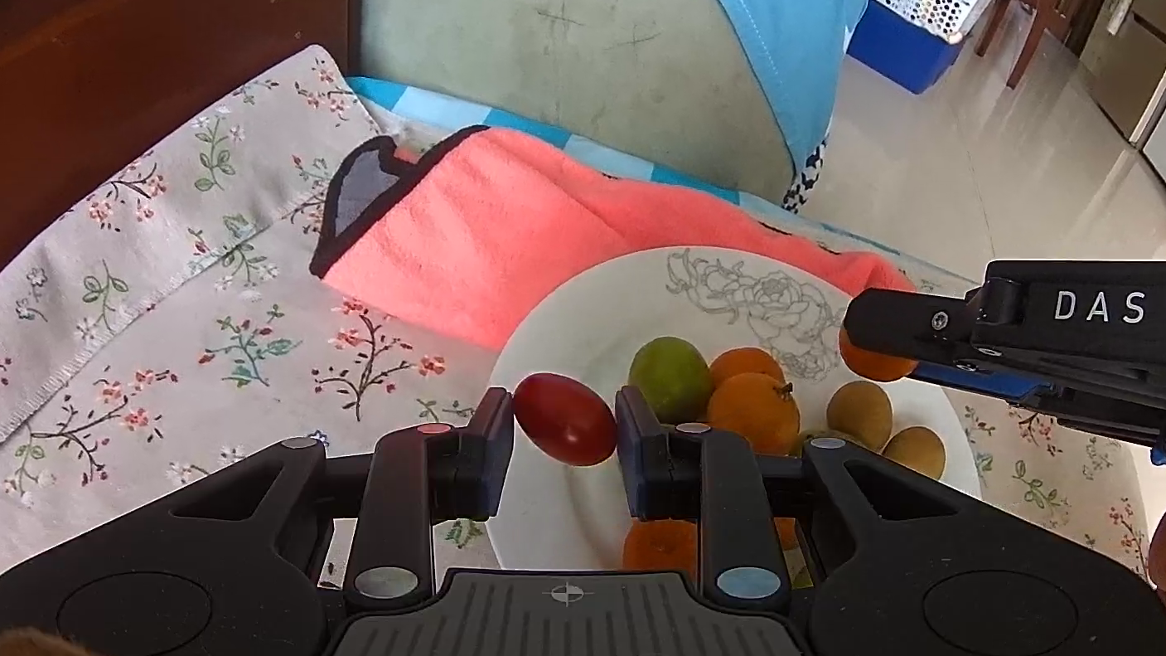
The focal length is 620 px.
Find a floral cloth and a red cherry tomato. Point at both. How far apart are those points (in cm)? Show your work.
Floral cloth: at (153, 309), depth: about 22.7 cm
Red cherry tomato: at (566, 417), depth: about 13.6 cm
Difference in the image plane: about 18.3 cm
Depth difference = 22.7 - 13.6 = 9.1 cm
Distance = sqrt(difference in the image plane^2 + depth difference^2) = sqrt(18.3^2 + 9.1^2) = 20.4 cm
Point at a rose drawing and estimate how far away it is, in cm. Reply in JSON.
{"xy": [765, 297], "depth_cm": 26.9}
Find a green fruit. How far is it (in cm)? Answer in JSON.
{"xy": [669, 375], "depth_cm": 20.7}
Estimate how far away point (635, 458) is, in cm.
10.6
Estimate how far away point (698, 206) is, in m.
0.299
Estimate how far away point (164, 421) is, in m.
0.190
